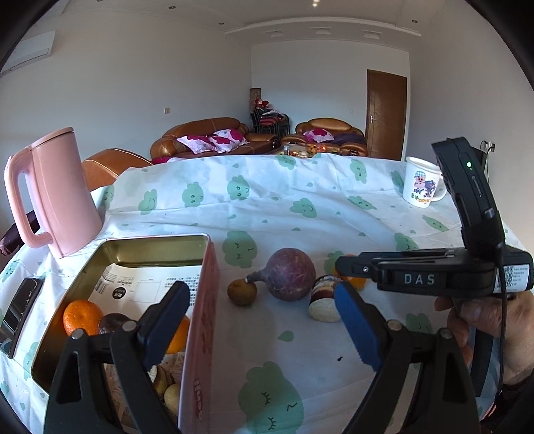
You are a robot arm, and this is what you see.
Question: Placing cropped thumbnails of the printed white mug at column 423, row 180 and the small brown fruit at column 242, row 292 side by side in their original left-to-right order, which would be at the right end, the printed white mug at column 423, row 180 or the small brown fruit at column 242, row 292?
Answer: the printed white mug

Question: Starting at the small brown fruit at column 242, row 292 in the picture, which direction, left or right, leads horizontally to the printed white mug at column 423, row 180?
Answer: right

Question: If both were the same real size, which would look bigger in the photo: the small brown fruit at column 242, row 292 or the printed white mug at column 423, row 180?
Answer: the small brown fruit

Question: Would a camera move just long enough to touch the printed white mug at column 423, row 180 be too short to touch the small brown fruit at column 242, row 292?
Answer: no

